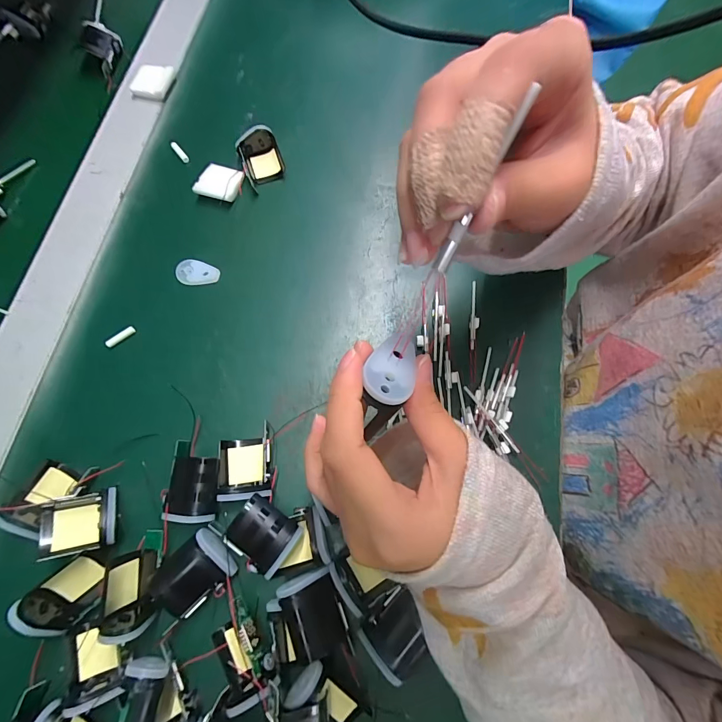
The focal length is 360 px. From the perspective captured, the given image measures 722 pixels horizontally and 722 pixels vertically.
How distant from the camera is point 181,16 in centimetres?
44.7

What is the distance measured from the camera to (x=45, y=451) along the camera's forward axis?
263 mm

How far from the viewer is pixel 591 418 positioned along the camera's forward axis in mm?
259

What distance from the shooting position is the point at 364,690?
21.9cm

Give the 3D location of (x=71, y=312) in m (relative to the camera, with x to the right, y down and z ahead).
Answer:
(-0.234, -0.039, 0.291)

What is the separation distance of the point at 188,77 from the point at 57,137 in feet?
0.712

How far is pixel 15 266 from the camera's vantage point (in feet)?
1.136

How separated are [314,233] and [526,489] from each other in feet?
0.859

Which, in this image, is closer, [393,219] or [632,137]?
[632,137]

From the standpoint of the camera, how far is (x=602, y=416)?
251mm

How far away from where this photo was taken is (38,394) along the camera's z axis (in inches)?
10.81

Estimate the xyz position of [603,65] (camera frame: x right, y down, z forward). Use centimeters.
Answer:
(48.7, -59.5, 72.5)

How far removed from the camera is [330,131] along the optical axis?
0.355 m

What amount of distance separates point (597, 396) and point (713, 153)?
15.9cm

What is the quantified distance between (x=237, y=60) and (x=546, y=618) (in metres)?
0.522

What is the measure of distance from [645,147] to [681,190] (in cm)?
4.2

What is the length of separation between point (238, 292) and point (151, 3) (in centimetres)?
44.8

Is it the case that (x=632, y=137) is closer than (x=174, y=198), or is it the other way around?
(x=632, y=137)

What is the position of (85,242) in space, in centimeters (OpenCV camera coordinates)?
(-23.7, -10.2, 31.1)

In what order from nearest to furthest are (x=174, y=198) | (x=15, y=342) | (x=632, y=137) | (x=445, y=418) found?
(x=445, y=418)
(x=632, y=137)
(x=15, y=342)
(x=174, y=198)

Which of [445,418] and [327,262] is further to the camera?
[327,262]

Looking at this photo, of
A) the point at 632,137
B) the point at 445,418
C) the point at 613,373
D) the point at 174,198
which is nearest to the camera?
the point at 445,418

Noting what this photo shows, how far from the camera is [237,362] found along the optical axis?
0.283 metres
